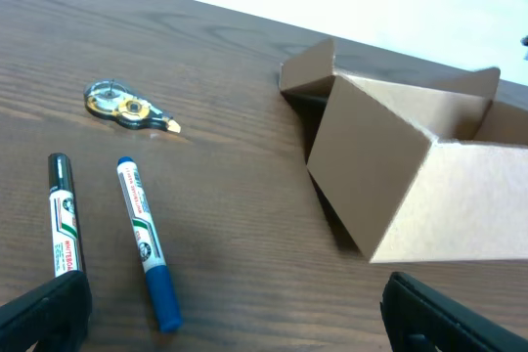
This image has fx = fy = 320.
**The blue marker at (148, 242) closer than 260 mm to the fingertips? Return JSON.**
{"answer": true}

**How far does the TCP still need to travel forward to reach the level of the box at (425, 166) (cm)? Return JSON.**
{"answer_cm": 9.5}

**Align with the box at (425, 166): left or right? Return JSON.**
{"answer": "right"}

